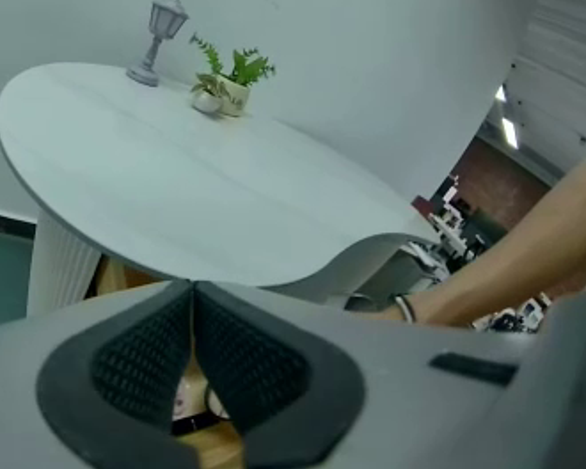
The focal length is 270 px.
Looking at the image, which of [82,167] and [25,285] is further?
[25,285]

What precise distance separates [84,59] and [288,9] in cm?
60.1

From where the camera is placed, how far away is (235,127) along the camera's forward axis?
0.538 metres

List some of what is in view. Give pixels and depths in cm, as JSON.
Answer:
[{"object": "small lamp", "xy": [162, 32], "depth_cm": 37.1}, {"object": "plant", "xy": [237, 75], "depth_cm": 55.7}]

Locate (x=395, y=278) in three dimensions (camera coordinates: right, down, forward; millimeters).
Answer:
(686, 304, 1951)

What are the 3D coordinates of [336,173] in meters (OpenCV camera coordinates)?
(0.121, -0.159, 0.741)

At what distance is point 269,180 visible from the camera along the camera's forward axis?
0.417 metres

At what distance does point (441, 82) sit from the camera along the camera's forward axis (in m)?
1.246

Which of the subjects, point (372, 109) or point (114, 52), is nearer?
point (114, 52)

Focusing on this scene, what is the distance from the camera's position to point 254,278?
23.8 cm

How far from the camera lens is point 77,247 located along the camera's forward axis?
0.275 metres

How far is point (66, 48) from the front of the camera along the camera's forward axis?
37.4 centimetres

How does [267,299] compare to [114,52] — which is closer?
[267,299]

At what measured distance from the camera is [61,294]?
0.331 metres

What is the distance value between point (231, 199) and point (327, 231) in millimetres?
156

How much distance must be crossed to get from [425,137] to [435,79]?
346 mm

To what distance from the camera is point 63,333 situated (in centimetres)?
6.0

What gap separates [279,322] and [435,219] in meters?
3.993
